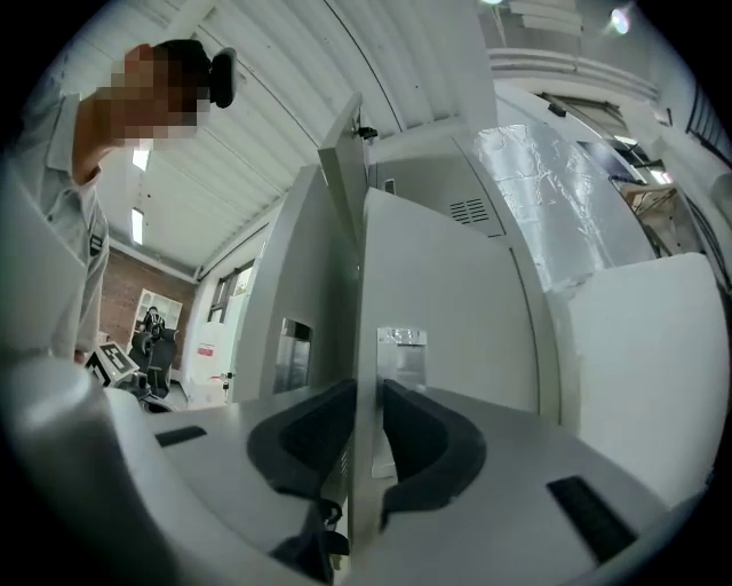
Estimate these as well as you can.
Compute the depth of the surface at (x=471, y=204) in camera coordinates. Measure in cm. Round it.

~31cm

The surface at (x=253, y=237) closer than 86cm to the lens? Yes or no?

no

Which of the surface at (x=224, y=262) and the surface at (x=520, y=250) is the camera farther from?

the surface at (x=224, y=262)

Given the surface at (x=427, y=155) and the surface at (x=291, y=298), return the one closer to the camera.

the surface at (x=291, y=298)

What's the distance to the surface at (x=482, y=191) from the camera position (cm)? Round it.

~30cm

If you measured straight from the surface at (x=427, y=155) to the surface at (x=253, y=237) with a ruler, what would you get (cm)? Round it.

~251cm

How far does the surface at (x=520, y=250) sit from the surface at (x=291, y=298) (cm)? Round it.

~34cm

